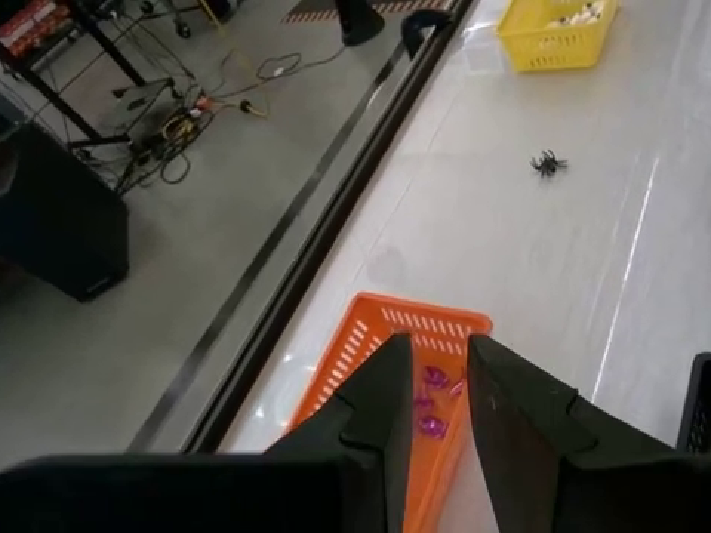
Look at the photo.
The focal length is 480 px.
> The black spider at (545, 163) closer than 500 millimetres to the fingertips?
yes
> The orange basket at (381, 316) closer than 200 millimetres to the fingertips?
no
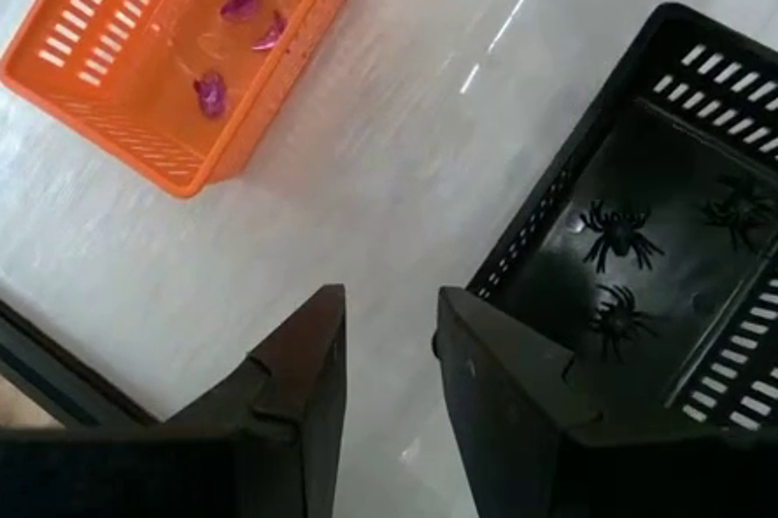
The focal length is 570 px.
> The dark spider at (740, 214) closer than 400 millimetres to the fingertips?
yes
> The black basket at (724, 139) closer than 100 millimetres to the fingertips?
no
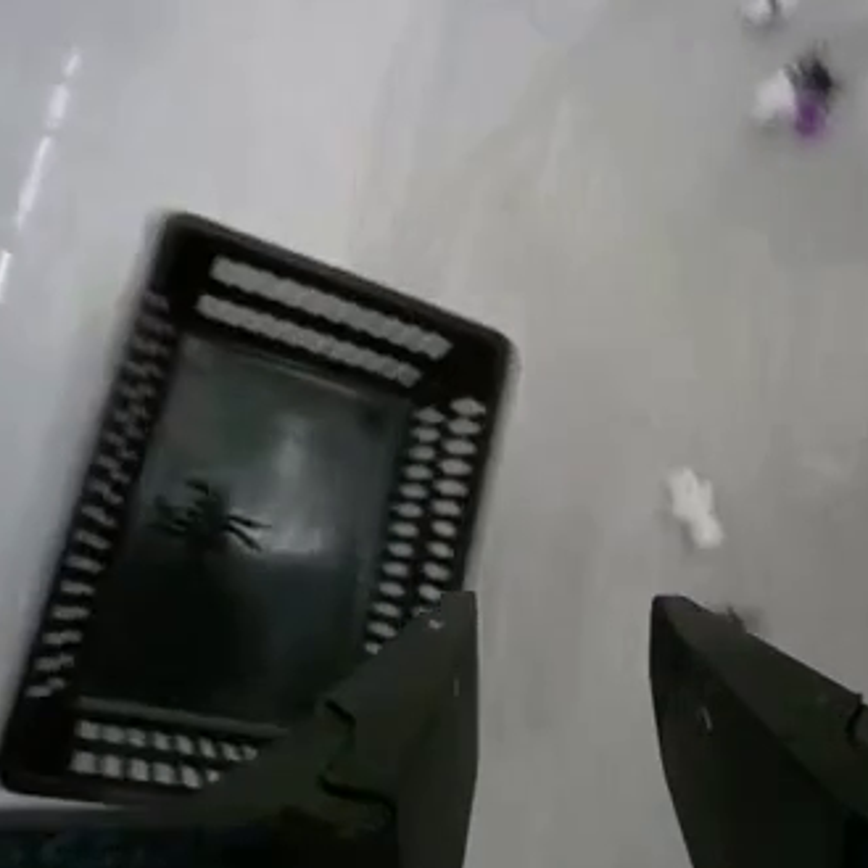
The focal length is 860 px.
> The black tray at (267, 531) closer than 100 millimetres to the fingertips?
no
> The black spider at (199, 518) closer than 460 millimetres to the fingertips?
yes
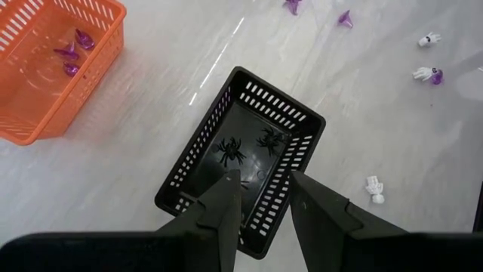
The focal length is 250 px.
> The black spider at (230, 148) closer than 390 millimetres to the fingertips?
yes
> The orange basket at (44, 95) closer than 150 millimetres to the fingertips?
no
